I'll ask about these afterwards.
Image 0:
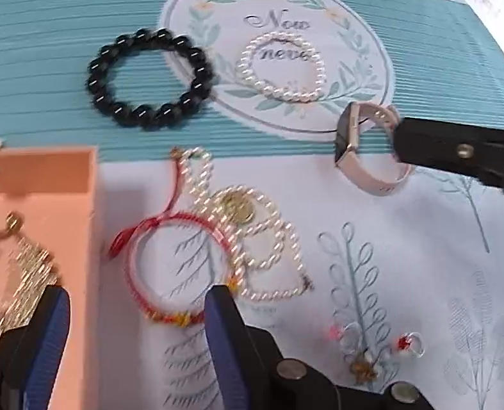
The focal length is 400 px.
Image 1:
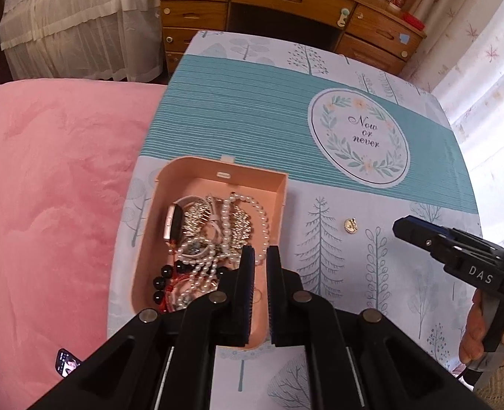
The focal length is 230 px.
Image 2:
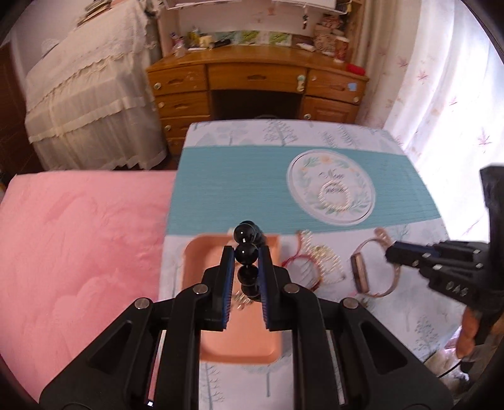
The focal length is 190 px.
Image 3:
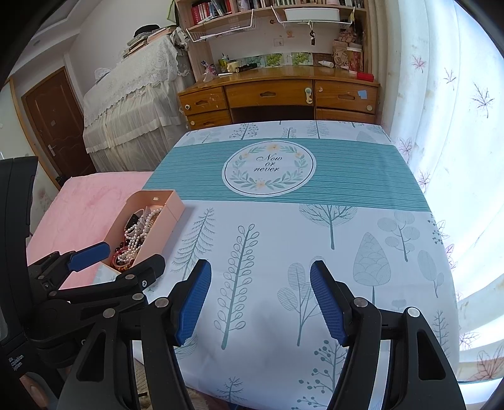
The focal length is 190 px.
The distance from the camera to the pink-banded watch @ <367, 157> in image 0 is 28 centimetres.
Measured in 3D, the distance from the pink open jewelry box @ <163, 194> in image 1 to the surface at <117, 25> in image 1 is 111 centimetres.
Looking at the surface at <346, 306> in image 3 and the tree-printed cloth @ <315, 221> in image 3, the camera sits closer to the surface at <346, 306> in image 3.
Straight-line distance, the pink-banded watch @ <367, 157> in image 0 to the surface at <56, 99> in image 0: 22 centimetres.
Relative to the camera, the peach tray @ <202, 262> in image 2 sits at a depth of 29 centimetres.
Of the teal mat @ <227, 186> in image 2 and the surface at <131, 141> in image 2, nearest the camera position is the teal mat @ <227, 186> in image 2.
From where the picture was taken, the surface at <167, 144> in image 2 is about 129 centimetres away.
